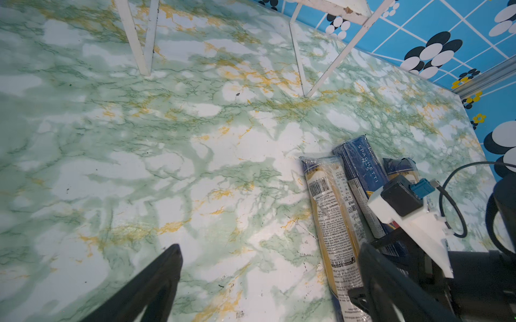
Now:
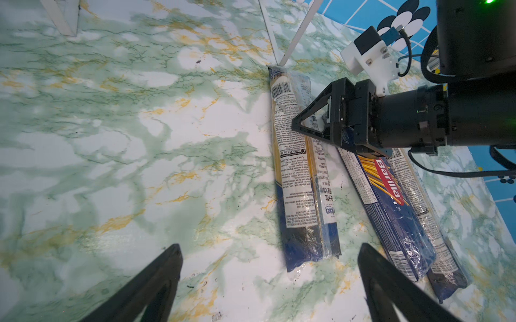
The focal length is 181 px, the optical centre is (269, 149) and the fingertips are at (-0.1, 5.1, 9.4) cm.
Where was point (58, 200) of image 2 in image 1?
[134, 204]
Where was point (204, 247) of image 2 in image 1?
[233, 254]
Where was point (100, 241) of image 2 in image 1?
[159, 240]
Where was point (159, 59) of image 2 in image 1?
[208, 93]
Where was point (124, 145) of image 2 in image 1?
[179, 165]
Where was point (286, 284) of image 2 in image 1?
[298, 296]
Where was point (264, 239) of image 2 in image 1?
[282, 254]
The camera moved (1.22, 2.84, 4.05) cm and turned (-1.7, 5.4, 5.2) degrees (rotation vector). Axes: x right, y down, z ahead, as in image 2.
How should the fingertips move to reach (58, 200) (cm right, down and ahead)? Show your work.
Match in image 1: (134, 204)
Lens distortion: small
Corrected for the turn = (134, 204) rotated by (1.7, -5.4, -5.2) degrees = (113, 216)
Parallax in x = 113 − 58 = 55 px
Pixels from centre = 113 − 269 = -156 px
Depth = (focal length × move right − pixels from centre × move ahead) / parallax = (181 × 1.22 − (-156) × 4.05) / 55 = (220.82 − (-631.8)) / 55 = 852.62 / 55 = 15.5 cm
Right of the camera ≈ -18.1 cm
Down from the camera ≈ 4.1 cm
From the fingertips = (right, down, depth) − fingertips = (-18.1, 4.1, 15.5) − (-0.1, 5.1, 9.4) = (-18.0, -1.0, 6.1) cm
Between the fingers? no
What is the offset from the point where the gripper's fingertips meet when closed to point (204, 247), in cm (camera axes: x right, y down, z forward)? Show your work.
Match in image 1: (233, 254)
Lens distortion: small
Corrected for the turn = (233, 254) rotated by (1.7, -5.4, -5.2) degrees = (225, 253)
Parallax in x = 225 − 204 = 21 px
Pixels from centre = 225 − 269 = -44 px
Depth = (focal length × move right − pixels from centre × move ahead) / parallax = (181 × 1.22 − (-44) × 4.05) / 21 = (220.82 − (-178.2)) / 21 = 399.02 / 21 = 19.0 cm
Right of the camera ≈ -6.8 cm
Down from the camera ≈ 9.7 cm
From the fingertips = (right, down, depth) − fingertips = (-6.8, 9.7, 19.0) − (-0.1, 5.1, 9.4) = (-6.7, 4.6, 9.6) cm
Between the fingers? no
